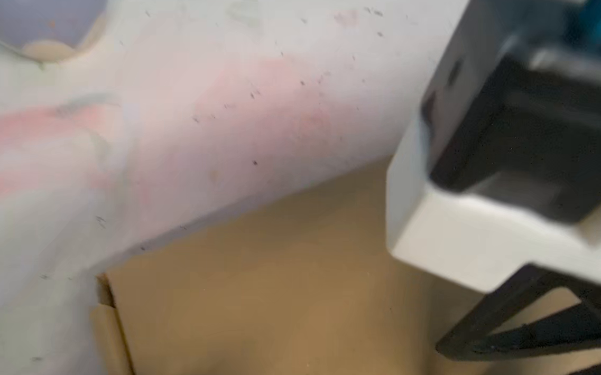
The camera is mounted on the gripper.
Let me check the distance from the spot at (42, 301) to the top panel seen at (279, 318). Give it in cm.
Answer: 15.5 cm.
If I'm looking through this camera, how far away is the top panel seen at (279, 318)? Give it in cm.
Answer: 16.8 cm.
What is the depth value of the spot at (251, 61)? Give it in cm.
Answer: 34.9 cm.
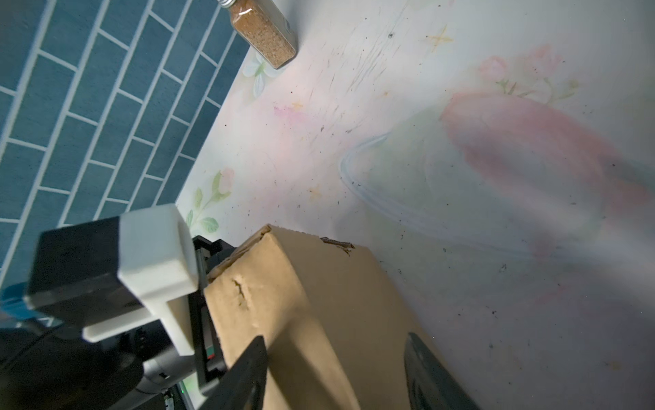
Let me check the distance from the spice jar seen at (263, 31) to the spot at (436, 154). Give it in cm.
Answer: 28.6 cm.
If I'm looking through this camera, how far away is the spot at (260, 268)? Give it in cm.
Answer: 12.4 cm.
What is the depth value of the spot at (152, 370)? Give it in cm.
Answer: 15.5 cm.
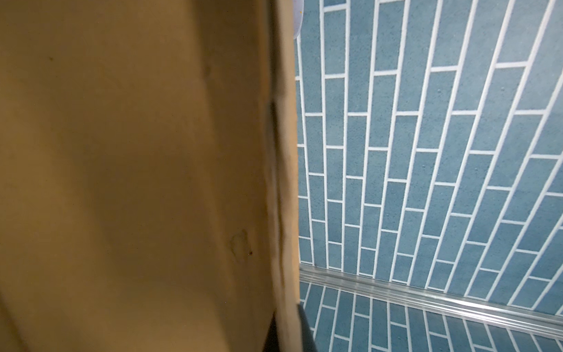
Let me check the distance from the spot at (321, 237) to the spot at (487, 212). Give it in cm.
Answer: 34.7 cm.
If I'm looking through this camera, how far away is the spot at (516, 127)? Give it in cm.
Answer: 35.8 cm.
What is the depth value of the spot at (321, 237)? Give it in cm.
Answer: 60.7 cm.
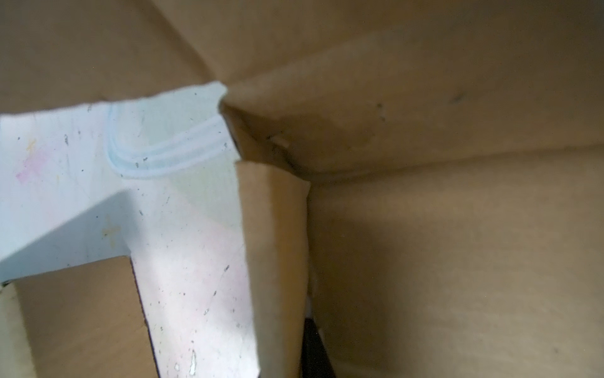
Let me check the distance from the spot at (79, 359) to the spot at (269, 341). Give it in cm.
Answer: 12.3 cm.
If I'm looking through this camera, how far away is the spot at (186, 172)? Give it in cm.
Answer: 12.4 cm.
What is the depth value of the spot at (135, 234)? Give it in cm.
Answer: 14.6 cm.
